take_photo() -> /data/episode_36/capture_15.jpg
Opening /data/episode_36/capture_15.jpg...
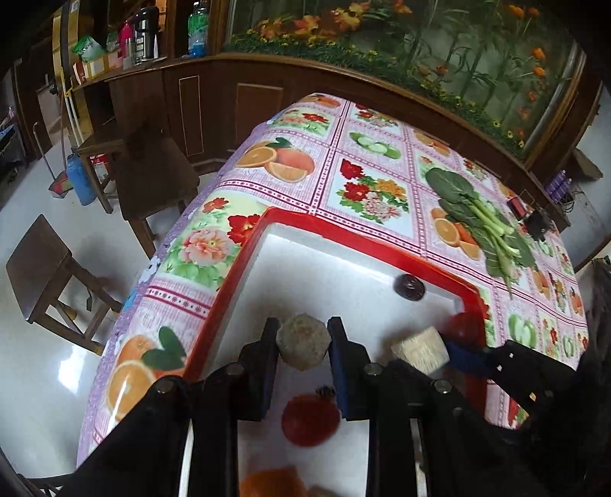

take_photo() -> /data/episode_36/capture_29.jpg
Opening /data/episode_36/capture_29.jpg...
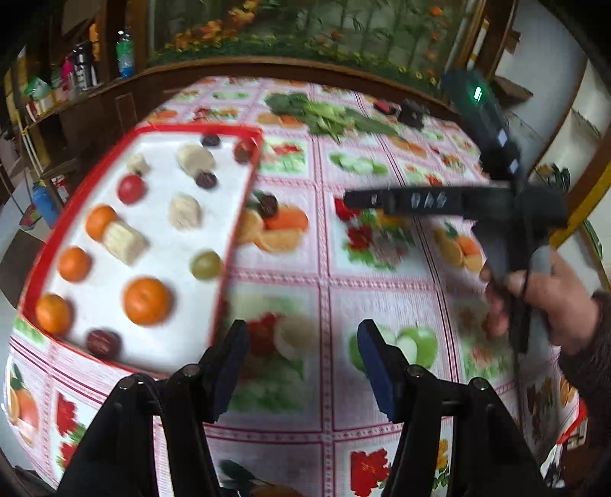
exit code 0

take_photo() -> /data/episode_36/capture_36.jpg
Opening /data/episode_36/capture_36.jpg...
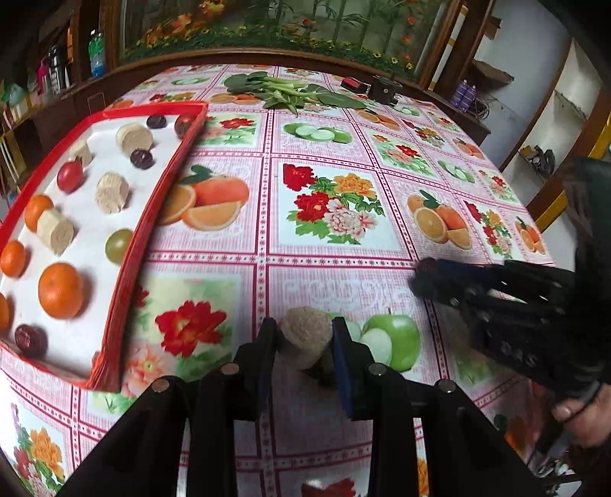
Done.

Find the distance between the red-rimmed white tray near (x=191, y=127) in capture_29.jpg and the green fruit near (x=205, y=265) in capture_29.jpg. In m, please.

around 0.225 meters

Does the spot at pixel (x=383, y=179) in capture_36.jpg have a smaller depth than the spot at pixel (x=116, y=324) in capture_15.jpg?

no

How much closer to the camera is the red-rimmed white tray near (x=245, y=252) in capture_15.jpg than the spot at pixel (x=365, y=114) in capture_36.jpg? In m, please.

0.196 meters

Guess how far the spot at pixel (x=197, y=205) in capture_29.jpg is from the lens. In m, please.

around 0.192 meters

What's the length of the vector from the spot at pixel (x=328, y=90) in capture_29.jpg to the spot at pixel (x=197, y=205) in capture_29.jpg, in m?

around 0.514 meters

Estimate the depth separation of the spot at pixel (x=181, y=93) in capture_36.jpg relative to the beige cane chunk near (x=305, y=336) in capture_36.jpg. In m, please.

around 0.187 meters

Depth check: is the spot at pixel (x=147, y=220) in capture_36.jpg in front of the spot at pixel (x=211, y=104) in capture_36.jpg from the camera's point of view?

yes

